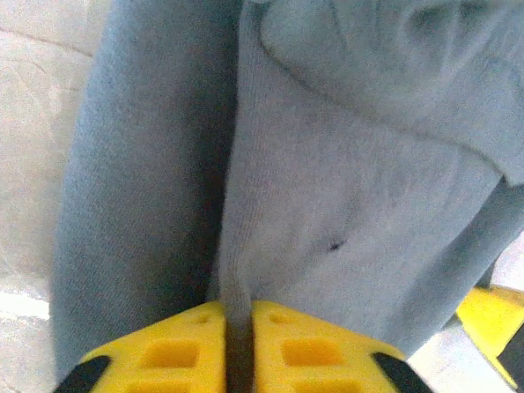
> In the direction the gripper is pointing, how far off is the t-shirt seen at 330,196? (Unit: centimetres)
3.6 centimetres
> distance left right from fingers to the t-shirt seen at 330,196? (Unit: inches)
Right by 1.2 inches
